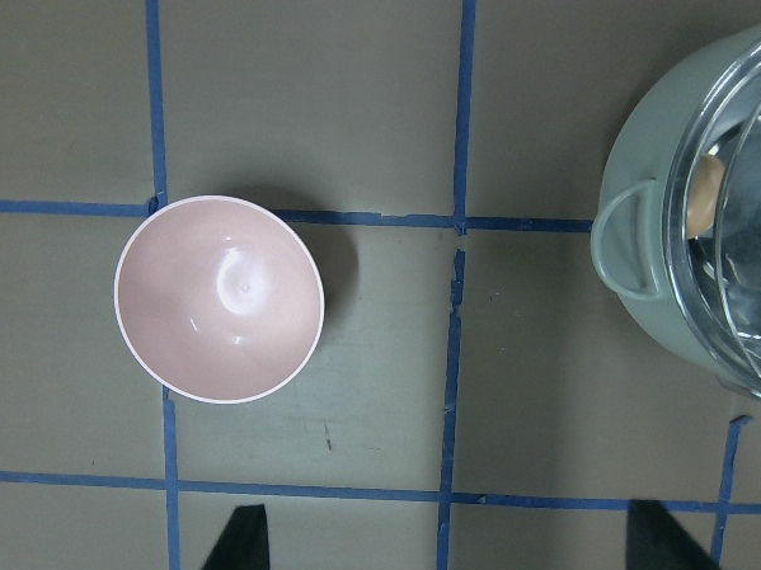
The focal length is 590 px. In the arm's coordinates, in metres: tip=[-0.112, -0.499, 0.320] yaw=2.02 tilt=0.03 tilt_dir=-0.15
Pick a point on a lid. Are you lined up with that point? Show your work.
Lid: pixel (756, 229)
Going straight down, the gripper lands at: (422, 321)
Gap right in the picture: about 0.242 m
Gap up in the picture: about 0.070 m
Picture right, in the arm's axes = (cos(yaw), sin(yaw)) = (cos(2.02), sin(2.02)) = (-0.434, 0.901)
Picture up, in the arm's axes = (-sin(yaw), cos(yaw)) = (-0.901, -0.434)
Move = gap right * picture right + gap up * picture up = 0.242 * (-0.434, 0.901) + 0.070 * (-0.901, -0.434) = (-0.168, 0.188) m
Goal = tip + move = (-0.112, -0.499) + (-0.168, 0.188) = (-0.280, -0.311) m
Distance to move = sqrt((-0.168)^2 + 0.188^2) = 0.252 m
Lined up (within 0.02 m)? 0.252 >= 0.02, so no
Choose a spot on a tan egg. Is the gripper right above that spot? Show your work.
Tan egg: pixel (705, 187)
Going straight down, the gripper lands at: (422, 321)
Gap right in the picture: about 0.186 m
Gap up in the picture: about 0.098 m
Picture right, in the arm's axes = (cos(yaw), sin(yaw)) = (cos(2.02), sin(2.02)) = (-0.434, 0.901)
Picture up, in the arm's axes = (-sin(yaw), cos(yaw)) = (-0.901, -0.434)
Move = gap right * picture right + gap up * picture up = 0.186 * (-0.434, 0.901) + 0.098 * (-0.901, -0.434) = (-0.169, 0.125) m
Goal = tip + move = (-0.112, -0.499) + (-0.169, 0.125) = (-0.281, -0.374) m
Distance to move = sqrt((-0.169)^2 + 0.125^2) = 0.210 m
Lined up (within 0.02 m)? 0.210 >= 0.02, so no
